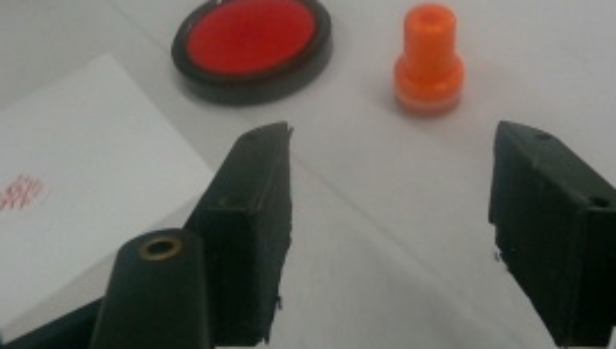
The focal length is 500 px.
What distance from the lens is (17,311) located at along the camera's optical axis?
16.2cm

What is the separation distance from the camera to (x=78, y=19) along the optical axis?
0.262m

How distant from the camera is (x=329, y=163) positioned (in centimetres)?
17.8

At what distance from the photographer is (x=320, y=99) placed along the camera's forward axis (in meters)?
0.198

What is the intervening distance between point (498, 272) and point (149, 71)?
0.169 meters

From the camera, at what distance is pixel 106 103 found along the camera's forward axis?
8.53 inches

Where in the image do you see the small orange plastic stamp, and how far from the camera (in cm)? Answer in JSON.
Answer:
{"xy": [427, 58], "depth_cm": 16.6}

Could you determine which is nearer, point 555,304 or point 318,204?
point 555,304

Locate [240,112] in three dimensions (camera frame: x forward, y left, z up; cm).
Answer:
(20.0, 2.7, 2.5)

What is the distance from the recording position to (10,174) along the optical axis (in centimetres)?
20.0

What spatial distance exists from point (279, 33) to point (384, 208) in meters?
0.093

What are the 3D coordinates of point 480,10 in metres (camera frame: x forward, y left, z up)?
(0.218, -0.079, 0.076)

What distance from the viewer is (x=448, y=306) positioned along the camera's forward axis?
14.0cm

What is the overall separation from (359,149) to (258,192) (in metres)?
0.106

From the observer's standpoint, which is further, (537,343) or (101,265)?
(101,265)

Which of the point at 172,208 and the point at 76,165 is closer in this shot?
the point at 172,208

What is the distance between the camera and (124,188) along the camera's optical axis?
186 millimetres

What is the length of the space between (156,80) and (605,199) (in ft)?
0.633
